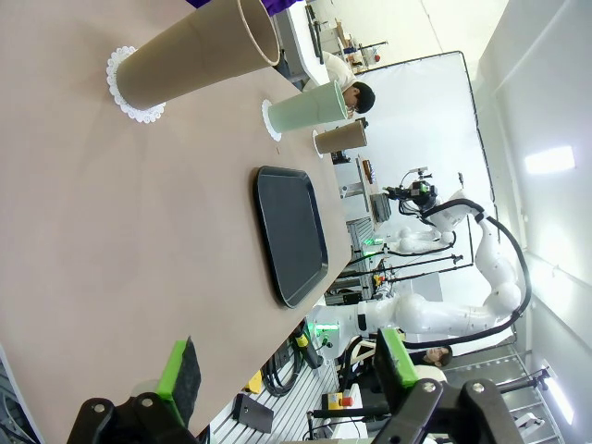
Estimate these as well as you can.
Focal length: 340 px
### Say the depth of point x=79, y=301.
22.2 cm

### Not the pixel distance, the real one: how far is the desk located at x=112, y=240 from point x=55, y=389?
13.8 cm

### Is the distance from the camera to the desk located at x=112, y=240 smaller than the distance from the camera to point x=444, y=157?
Yes

### Which is closer to the camera if you compare point x=326, y=140 and point x=62, y=165?
Point x=62, y=165

### Along the viewing direction, how far away is point x=55, y=389?
18.0 cm

### Where along the depth axis is point x=492, y=136, counting from the camera?
342.7 cm

### camera to point x=549, y=194 distance pls
261.3 cm

